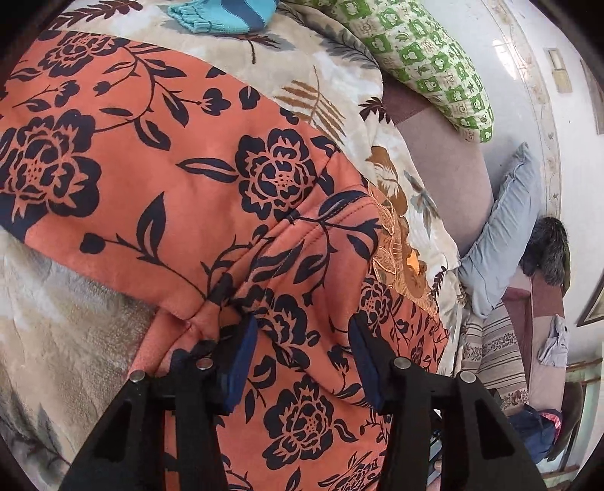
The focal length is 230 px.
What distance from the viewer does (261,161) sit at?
5.54 inches

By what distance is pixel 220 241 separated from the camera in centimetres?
10.9

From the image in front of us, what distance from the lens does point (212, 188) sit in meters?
0.11

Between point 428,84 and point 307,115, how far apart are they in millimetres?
292

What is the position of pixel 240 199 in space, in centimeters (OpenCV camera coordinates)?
(-3.4, -3.4, 12.5)

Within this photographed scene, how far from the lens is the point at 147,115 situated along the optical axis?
0.09 metres

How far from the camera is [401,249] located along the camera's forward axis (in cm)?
27.1

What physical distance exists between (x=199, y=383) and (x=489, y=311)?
0.97 m

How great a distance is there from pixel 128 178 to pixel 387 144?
0.40 m

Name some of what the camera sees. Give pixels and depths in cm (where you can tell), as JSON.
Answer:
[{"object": "cream blanket", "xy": [57, 332]}, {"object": "orange garment", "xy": [196, 181], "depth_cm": 10.5}, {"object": "turquoise striped knit", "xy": [222, 15]}, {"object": "grey-blue cushion", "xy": [502, 230]}, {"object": "pale wall", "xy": [573, 212]}, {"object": "green checked pillow", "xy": [426, 57]}]

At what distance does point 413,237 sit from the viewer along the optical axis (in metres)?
0.37

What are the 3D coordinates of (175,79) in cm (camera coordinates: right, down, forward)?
(-8.1, -11.6, 9.8)

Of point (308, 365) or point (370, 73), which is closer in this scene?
point (308, 365)

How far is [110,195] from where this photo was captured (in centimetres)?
7.1

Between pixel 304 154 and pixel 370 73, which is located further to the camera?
pixel 370 73

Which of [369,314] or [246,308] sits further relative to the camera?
[369,314]

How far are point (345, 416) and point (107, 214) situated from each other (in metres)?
0.22

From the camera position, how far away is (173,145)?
0.10 m
